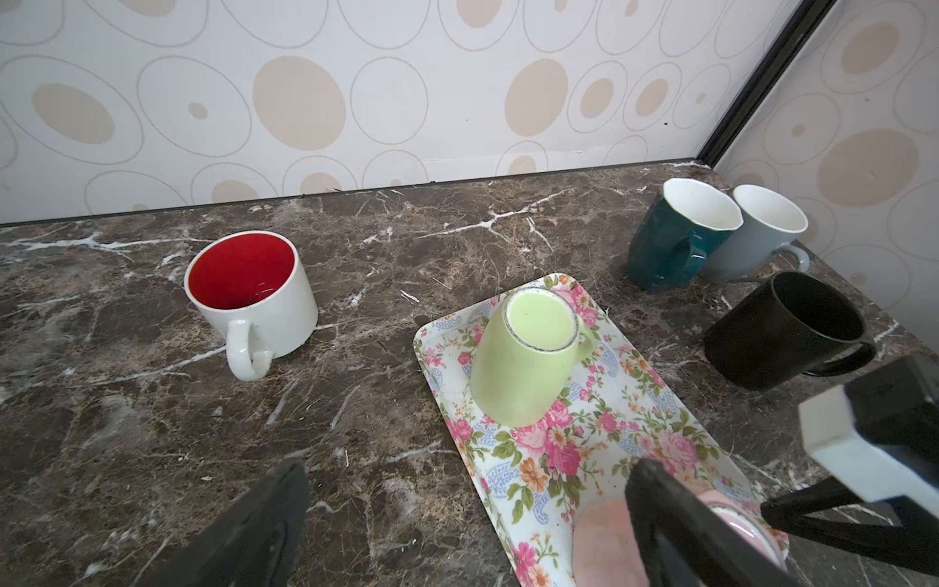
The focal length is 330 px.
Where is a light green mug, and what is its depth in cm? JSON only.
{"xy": [523, 366], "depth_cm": 23.7}
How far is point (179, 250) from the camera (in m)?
0.377
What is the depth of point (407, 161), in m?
0.511
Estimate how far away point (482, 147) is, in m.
0.536
